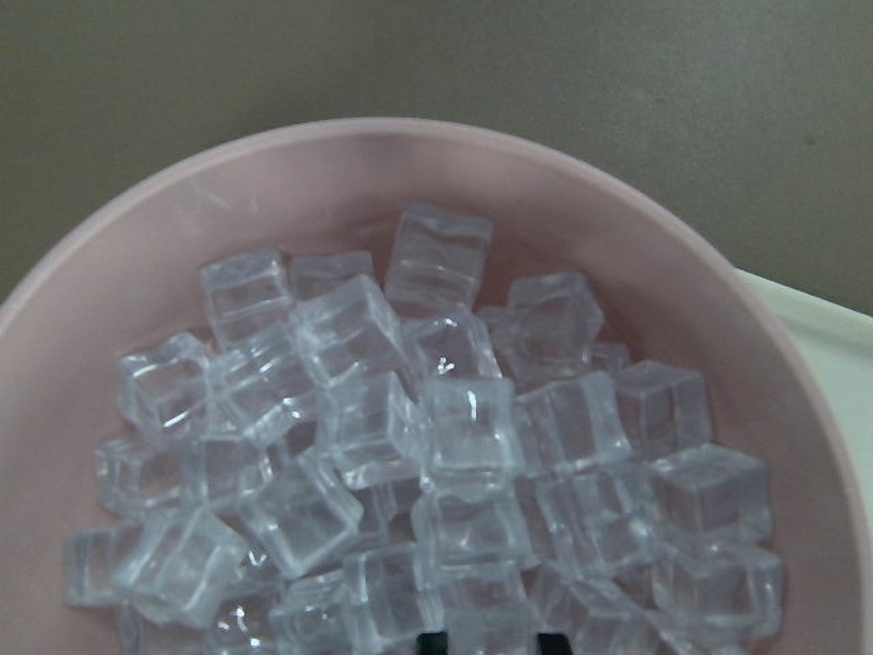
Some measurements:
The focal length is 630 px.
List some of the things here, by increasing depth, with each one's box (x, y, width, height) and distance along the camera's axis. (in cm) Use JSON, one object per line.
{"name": "clear plastic ice cube", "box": [651, 443, 121, 101], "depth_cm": 14.6}
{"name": "clear plastic ice cube", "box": [446, 603, 91, 52], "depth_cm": 14.9}
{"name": "pink bowl", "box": [0, 119, 873, 536], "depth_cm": 15.3}
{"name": "clear plastic ice cube", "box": [423, 377, 101, 107], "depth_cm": 15.6}
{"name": "clear plastic ice cube", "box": [316, 371, 104, 119], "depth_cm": 15.8}
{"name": "clear plastic ice cube", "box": [113, 506, 135, 123], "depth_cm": 15.9}
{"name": "clear plastic ice cube", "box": [517, 371, 113, 101], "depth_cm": 16.0}
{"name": "clear plastic ice cube", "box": [614, 360, 98, 100], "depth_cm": 16.1}
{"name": "clear plastic ice cube", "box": [344, 543, 99, 111], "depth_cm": 16.2}
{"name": "clear plastic ice cube", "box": [411, 480, 121, 89], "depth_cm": 16.2}
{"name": "clear plastic ice cube", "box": [239, 450, 124, 130], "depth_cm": 16.3}
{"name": "clear plastic ice cube", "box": [293, 276, 118, 110], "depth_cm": 16.6}
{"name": "clear plastic ice cube", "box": [63, 521, 79, 86], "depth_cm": 16.7}
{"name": "clear plastic ice cube", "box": [385, 205, 109, 113], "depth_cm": 16.9}
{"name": "clear plastic ice cube", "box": [402, 306, 99, 72], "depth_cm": 17.0}
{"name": "clear plastic ice cube", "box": [95, 437, 88, 80], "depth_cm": 17.3}
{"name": "clear plastic ice cube", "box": [117, 332, 93, 116], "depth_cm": 17.4}
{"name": "clear plastic ice cube", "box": [201, 248, 92, 101], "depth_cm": 17.4}
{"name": "clear plastic ice cube", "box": [288, 250, 87, 50], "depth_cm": 18.1}
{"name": "white tray", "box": [741, 272, 132, 259], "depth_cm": 22.1}

